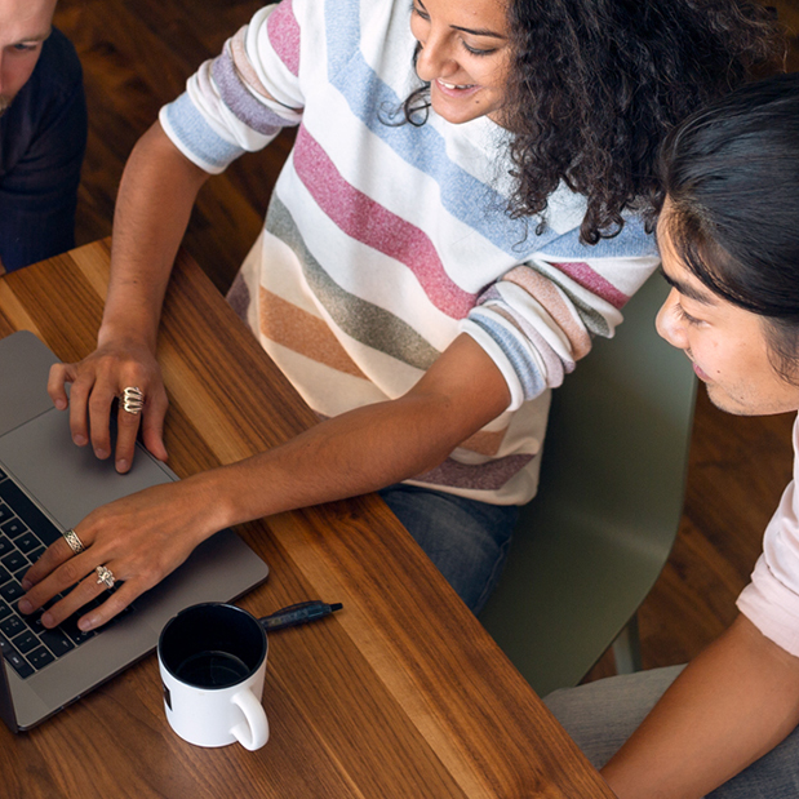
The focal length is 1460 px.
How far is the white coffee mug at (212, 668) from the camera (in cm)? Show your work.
Edges: (212, 602), (212, 746)
Real size parallel to the image plane ≈ 10.5 cm
Size in the image = 746 - 602 = 144 px
Depth = focal length * real size / size in the image = 1460 * 10.5 / 144 = 106.5 cm
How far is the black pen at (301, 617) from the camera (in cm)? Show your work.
Edges: (259, 623), (342, 605)
Real size parallel to the image plane ≈ 6.8 cm
Size in the image = sqrt((342 - 259)^2 + (623 - 605)^2) = 85 px
Depth = focal length * real size / size in the image = 1460 * 6.8 / 85 = 116.8 cm
